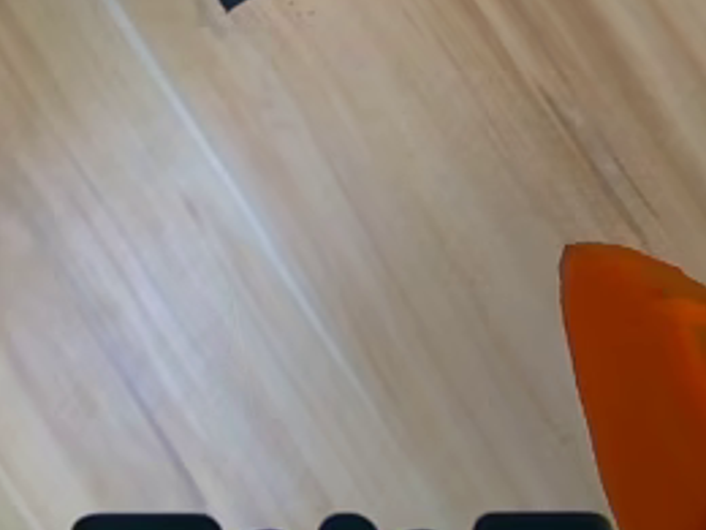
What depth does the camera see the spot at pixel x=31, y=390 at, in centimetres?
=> Along the camera's viewing axis, the spot at pixel x=31, y=390 is 33.5 centimetres out.
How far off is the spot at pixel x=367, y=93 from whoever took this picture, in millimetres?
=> In camera coordinates, the spot at pixel x=367, y=93 has a depth of 335 millimetres.
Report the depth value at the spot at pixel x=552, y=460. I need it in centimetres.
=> The camera sees the spot at pixel x=552, y=460 at a depth of 33.6 centimetres.
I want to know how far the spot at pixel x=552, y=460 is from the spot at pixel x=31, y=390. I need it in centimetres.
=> The straight-line distance between the spot at pixel x=552, y=460 and the spot at pixel x=31, y=390 is 16.4 centimetres.
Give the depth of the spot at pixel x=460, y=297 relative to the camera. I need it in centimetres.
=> The range from the camera to the spot at pixel x=460, y=297 is 33.5 centimetres.
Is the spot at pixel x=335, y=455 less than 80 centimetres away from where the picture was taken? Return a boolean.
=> True
